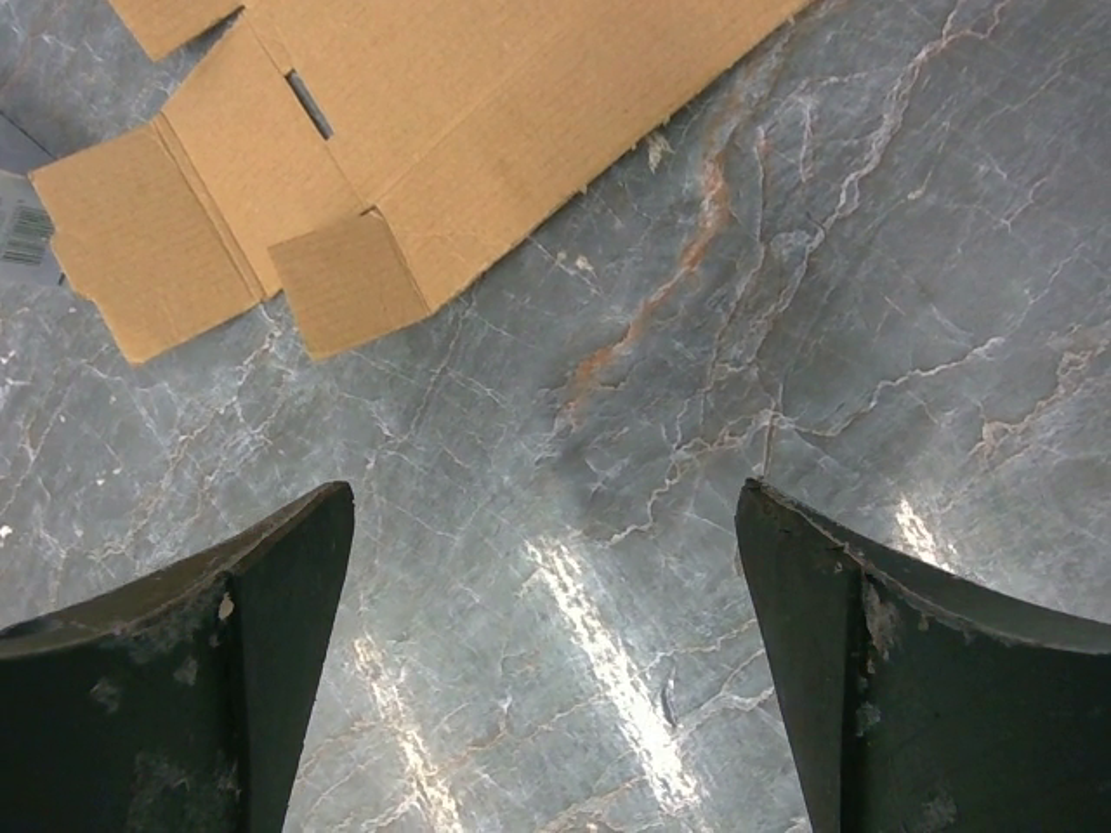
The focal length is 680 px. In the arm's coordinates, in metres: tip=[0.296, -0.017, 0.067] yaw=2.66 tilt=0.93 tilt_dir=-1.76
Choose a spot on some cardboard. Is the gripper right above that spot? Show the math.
Cardboard: at (356, 151)
Spot straight below the gripper: (610, 476)
Gap right in the picture: about -0.085 m
Gap up in the picture: about 0.107 m
Picture right, in the arm's axes = (cos(yaw), sin(yaw)) = (cos(2.66), sin(2.66)) = (-0.886, 0.463)
Picture up, in the arm's axes = (-sin(yaw), cos(yaw)) = (-0.463, -0.886)
Move = gap right * picture right + gap up * picture up = -0.085 * (-0.886, 0.463) + 0.107 * (-0.463, -0.886) = (0.026, -0.134) m
New position = tip + move = (0.296, -0.017) + (0.026, -0.134) = (0.322, -0.151) m
Distance to move = sqrt(0.026^2 + (-0.134)^2) = 0.136 m
Lined up (within 0.02 m)? 0.136 >= 0.02, so no
